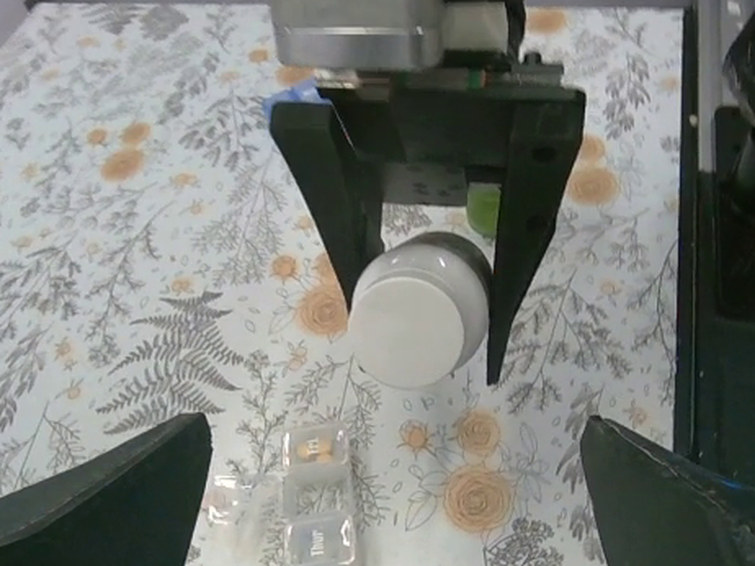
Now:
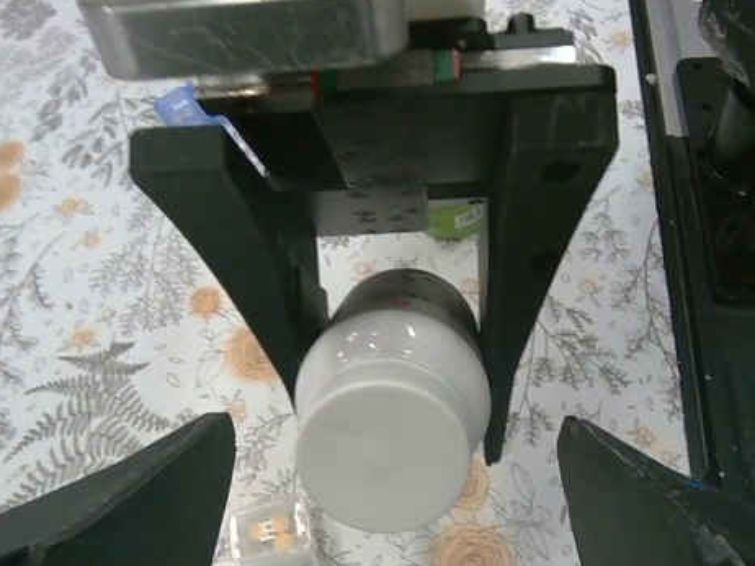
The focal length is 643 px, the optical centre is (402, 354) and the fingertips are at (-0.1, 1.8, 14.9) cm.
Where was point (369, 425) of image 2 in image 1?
[400, 311]
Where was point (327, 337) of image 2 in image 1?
[379, 259]
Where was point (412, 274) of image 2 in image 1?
[450, 234]
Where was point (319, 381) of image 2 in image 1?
[368, 283]
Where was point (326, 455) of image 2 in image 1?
[366, 327]
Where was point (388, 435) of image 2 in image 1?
[411, 320]
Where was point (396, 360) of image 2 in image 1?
[424, 271]
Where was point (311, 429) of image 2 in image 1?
[361, 311]
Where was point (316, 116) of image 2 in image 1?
[390, 105]
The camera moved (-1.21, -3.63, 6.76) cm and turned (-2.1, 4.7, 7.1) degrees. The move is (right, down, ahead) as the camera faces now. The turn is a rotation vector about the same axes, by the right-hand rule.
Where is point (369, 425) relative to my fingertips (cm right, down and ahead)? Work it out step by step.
In image 1: (400, 311)
Lens distortion: small
Corrected for the turn = (400, 311) rotated by (2.1, -4.7, -7.1) degrees = (340, 291)
Parallax in y = 291 - 425 = -134 px
Pixels from centre = 291 - 354 = -63 px
Depth = (focal length * move down - pixels from centre * move ahead) / parallax = (643 * (-3.63) - (-63) * 6.76) / (-134) = (-2334.09 - (-425.88)) / (-134) = -1908.21 / (-134) = 14.2 cm
Right of the camera = (x - centre x) * depth / focal length = (369 - 402) * 14.2 / 643 = -0.7 cm
Down from the camera = (y - centre y) * depth / focal length = (425 - 354) * 14.2 / 643 = 1.6 cm
Offset = (right, down, depth) - fingertips = (-0.7, 1.6, 14.2) - (-0.1, 1.8, 14.9) = (-0.6, -0.2, -0.7) cm
Between the fingers? yes
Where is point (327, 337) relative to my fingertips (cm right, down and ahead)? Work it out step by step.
In image 1: (379, 259)
Lens distortion: small
Corrected for the turn = (379, 259) rotated by (2.1, -4.7, -7.1) degrees = (313, 241)
Parallax in y = 241 - 337 = -96 px
Pixels from centre = 241 - 354 = -113 px
Depth = (focal length * move down - pixels from centre * move ahead) / parallax = (643 * (-3.63) - (-113) * 6.76) / (-96) = (-2334.09 - (-763.88)) / (-96) = -1570.21 / (-96) = 16.4 cm
Right of the camera = (x - centre x) * depth / focal length = (327 - 402) * 16.4 / 643 = -1.9 cm
Down from the camera = (y - centre y) * depth / focal length = (337 - 354) * 16.4 / 643 = -0.4 cm
Offset = (right, down, depth) - fingertips = (-1.9, -0.4, 16.4) - (-0.1, 1.8, 14.9) = (-1.8, -2.2, 1.5) cm
Between the fingers? no
